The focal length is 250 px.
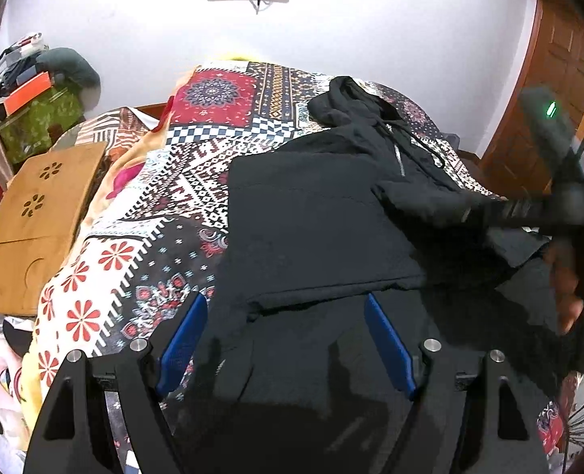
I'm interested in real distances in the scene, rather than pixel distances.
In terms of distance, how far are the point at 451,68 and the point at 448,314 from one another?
1.81 metres

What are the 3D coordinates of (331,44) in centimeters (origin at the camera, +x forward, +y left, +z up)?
(104.1, -22.3, 105.3)

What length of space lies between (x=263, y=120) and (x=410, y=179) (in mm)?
291

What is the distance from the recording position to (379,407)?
14.3 cm

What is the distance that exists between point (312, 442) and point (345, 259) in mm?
167

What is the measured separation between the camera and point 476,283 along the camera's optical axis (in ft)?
0.79

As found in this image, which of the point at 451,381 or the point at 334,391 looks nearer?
the point at 451,381

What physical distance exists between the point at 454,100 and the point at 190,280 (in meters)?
2.03

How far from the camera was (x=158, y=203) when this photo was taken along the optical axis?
0.30 metres

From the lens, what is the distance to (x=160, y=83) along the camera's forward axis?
3.437 feet

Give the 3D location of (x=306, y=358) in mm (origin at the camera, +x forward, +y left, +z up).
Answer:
(170, -12, -91)

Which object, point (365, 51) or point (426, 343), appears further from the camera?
point (365, 51)

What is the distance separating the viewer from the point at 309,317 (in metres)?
0.19

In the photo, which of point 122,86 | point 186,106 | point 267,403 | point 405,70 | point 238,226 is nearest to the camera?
point 267,403

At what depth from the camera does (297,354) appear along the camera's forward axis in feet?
0.56

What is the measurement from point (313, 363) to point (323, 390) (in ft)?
0.08

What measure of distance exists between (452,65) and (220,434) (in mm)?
2004

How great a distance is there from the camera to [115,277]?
7.24 inches

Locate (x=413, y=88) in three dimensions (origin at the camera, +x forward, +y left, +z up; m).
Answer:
(1.283, -0.823, 0.983)

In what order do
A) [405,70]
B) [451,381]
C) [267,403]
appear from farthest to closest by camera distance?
[405,70] → [267,403] → [451,381]

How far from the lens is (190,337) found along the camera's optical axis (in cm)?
8.8

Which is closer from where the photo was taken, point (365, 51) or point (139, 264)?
point (139, 264)

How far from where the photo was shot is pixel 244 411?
140mm
